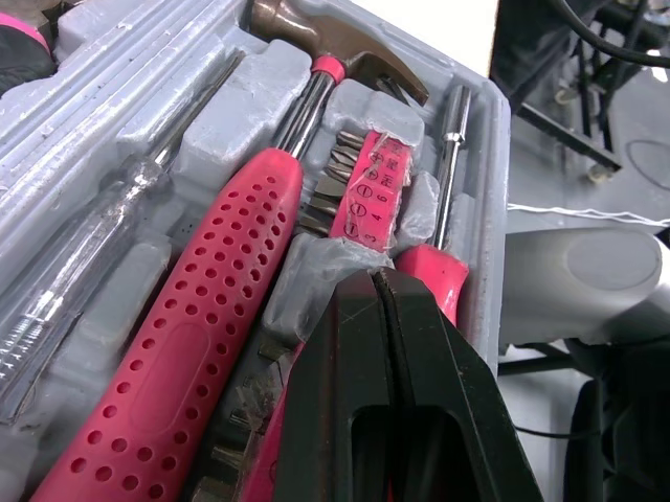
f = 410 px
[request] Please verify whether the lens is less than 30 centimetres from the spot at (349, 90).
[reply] yes
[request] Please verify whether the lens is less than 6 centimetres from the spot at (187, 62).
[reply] no
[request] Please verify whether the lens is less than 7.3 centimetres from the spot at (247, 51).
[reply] no
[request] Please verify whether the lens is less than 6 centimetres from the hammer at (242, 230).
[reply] no
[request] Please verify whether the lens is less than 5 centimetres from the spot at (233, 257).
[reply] no
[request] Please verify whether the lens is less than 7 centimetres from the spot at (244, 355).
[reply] no
